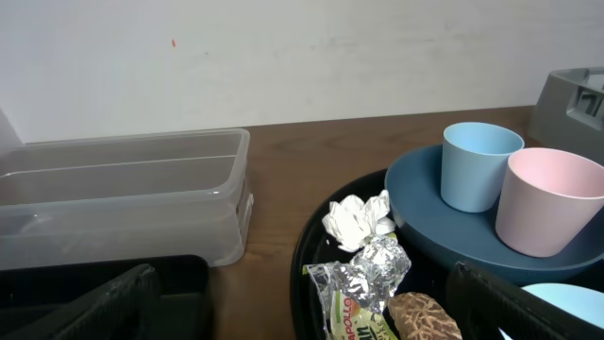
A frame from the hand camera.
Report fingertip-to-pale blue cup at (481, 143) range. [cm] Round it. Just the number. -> 33
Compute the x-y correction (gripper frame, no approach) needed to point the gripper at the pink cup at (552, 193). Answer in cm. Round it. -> 19 to the right / 5 down
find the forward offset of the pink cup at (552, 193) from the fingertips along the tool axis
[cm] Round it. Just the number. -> 13
